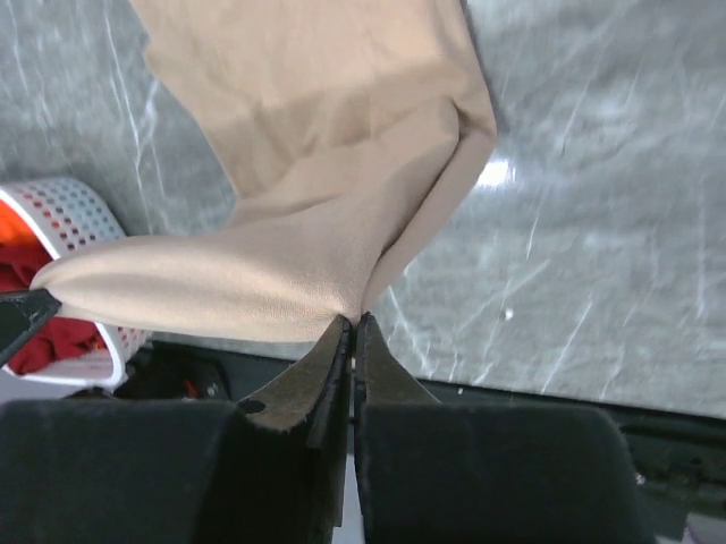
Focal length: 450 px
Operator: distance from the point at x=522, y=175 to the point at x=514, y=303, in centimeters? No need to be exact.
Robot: 9 centimeters
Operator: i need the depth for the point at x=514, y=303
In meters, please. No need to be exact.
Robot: 0.32 meters
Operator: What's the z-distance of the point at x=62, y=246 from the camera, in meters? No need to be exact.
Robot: 0.41 meters
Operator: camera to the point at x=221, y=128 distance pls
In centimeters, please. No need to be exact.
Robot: 35 centimeters
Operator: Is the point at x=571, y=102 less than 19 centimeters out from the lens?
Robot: no
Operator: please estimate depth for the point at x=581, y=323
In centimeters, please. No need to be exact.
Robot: 31 centimeters
